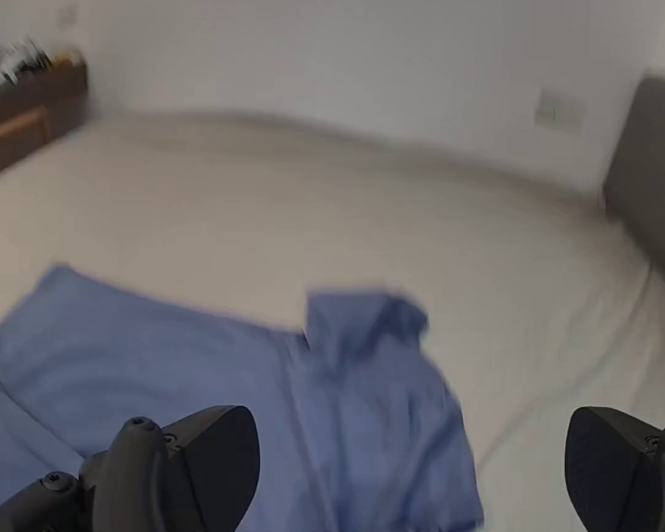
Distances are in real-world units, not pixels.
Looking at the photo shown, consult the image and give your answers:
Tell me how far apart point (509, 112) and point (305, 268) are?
901mm

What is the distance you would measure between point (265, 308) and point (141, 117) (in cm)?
122.9

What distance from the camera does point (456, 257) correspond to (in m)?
0.628

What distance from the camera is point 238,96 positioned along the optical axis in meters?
1.194

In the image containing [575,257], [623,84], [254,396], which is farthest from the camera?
[623,84]

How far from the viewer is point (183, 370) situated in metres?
0.395

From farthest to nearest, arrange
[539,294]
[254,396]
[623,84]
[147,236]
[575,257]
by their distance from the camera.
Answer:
[623,84] → [575,257] → [147,236] → [539,294] → [254,396]

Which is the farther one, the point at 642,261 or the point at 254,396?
the point at 642,261

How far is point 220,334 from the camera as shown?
44.5 cm

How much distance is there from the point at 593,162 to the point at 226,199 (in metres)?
1.195

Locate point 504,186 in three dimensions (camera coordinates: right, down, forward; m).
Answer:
(0.520, -0.248, 0.959)

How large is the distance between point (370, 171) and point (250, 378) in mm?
689

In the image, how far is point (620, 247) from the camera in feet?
2.379

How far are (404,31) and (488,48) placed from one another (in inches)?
10.93

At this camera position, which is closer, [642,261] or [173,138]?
[642,261]

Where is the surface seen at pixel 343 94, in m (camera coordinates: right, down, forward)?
(0.018, -0.580, 1.102)

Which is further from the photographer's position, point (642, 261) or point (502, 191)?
point (502, 191)

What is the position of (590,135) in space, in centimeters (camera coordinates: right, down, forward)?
(87.3, -46.1, 92.2)

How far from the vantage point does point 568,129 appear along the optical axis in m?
0.941

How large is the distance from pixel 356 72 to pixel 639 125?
968mm

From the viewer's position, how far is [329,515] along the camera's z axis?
10.80 inches

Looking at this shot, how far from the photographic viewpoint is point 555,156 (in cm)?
100.5

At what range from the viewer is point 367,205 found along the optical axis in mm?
764
